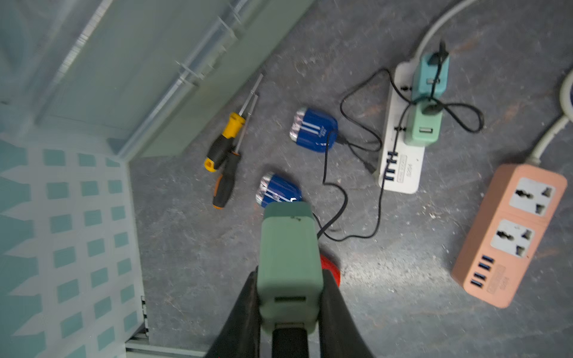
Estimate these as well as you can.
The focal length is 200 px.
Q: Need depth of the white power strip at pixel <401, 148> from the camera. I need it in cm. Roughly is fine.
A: It's about 26 cm away.
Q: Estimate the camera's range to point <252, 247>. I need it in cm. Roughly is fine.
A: Looks like 36 cm.
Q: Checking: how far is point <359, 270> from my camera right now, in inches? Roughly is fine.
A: Somewhere near 12 in.
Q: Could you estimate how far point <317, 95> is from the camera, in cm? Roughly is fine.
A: 32 cm from the camera.
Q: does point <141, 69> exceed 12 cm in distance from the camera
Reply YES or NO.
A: YES.
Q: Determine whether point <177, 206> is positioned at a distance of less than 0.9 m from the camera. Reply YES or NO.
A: YES.
